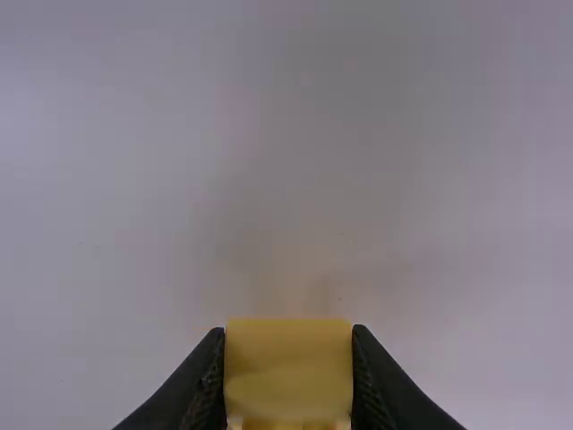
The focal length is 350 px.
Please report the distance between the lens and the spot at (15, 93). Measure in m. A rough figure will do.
around 0.10 m

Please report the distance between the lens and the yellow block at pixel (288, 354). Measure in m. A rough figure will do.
around 0.09 m

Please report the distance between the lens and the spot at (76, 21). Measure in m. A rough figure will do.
around 0.09 m

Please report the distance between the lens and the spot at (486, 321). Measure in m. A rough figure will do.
around 0.12 m

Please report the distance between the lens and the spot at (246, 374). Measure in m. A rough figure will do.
around 0.08 m

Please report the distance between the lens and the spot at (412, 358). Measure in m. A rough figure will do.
around 0.13 m

